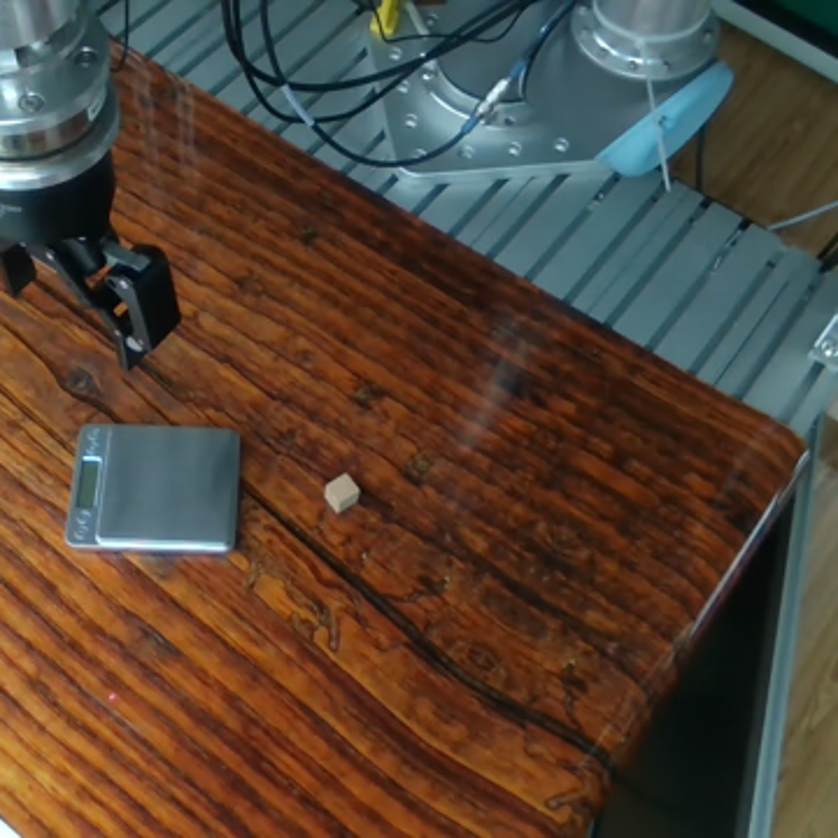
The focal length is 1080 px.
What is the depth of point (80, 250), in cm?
54.9
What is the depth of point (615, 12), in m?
0.800
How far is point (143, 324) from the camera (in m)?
0.563
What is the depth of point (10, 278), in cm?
64.6
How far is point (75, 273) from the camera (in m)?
0.567
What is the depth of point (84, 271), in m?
0.565
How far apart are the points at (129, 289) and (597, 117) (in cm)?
51.0
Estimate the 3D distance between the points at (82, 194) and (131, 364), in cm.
13.2
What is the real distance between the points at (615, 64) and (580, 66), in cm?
3.5
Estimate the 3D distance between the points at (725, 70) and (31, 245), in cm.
58.6
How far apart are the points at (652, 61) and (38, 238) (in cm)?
53.1
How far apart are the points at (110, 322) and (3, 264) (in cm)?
9.2
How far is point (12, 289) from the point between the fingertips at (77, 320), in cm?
4.5
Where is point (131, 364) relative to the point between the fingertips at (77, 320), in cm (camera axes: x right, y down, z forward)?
3.5, 2.8, -2.3
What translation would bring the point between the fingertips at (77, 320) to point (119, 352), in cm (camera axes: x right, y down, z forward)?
3.0, 2.2, -3.5
